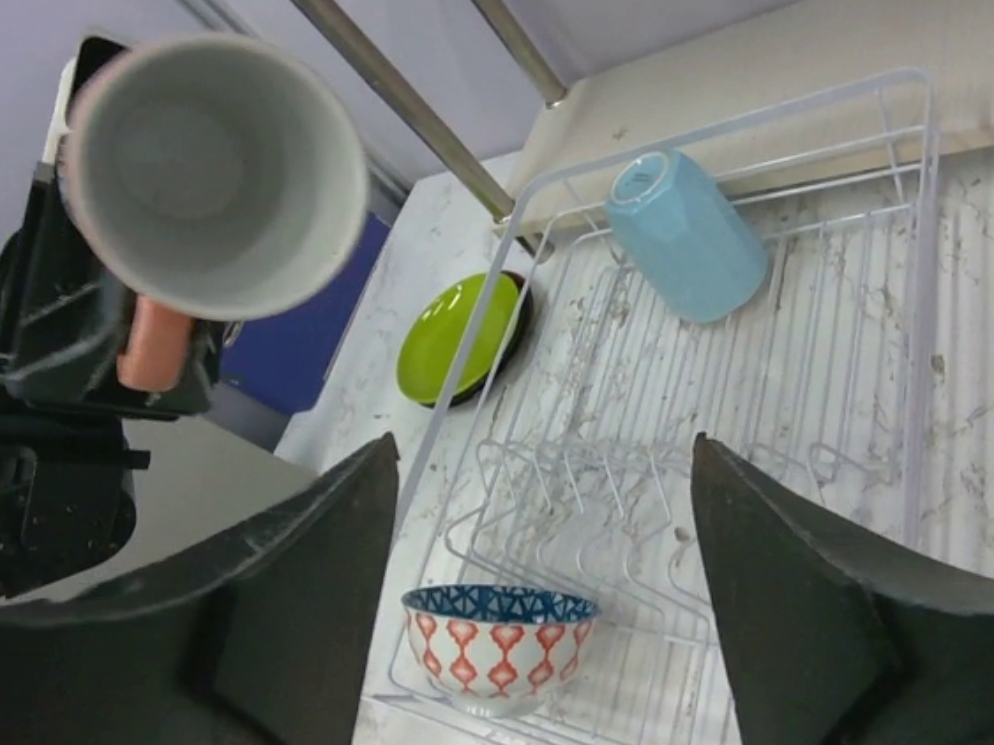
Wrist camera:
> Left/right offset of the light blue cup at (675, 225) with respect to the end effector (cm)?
Right 8.3 cm.
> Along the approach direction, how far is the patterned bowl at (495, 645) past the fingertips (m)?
Roughly 0.036 m.
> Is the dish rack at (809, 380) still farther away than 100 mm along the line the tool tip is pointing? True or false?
True.
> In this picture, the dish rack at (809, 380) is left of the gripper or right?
Right.
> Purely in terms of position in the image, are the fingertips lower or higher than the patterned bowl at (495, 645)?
Higher.
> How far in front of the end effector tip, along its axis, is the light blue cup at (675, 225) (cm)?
Roughly 27.6 cm.
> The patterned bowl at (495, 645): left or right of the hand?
Left.
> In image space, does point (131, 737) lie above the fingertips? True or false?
False.
